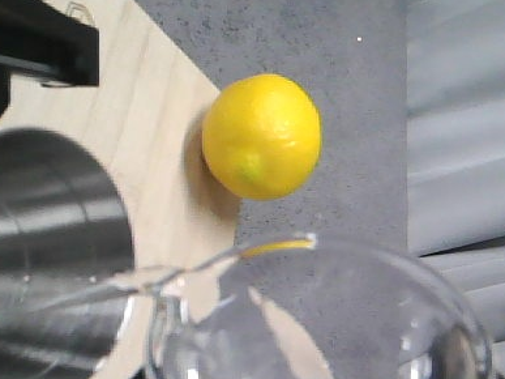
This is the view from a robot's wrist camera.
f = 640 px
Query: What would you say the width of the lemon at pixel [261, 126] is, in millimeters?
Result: 63 mm.
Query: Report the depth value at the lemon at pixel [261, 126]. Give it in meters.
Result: 0.323 m.
